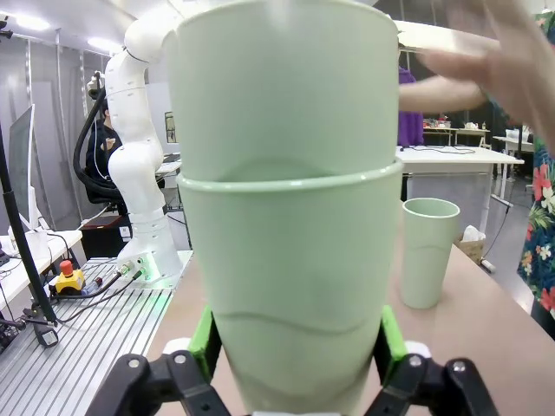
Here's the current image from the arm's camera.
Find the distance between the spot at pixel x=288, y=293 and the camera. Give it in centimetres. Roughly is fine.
8
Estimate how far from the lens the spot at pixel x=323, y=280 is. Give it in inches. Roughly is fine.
3
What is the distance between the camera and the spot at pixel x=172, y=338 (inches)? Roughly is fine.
17
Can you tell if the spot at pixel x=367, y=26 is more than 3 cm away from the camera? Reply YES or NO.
YES
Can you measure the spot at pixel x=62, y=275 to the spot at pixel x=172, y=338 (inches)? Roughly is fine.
24
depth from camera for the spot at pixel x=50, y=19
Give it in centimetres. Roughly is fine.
237
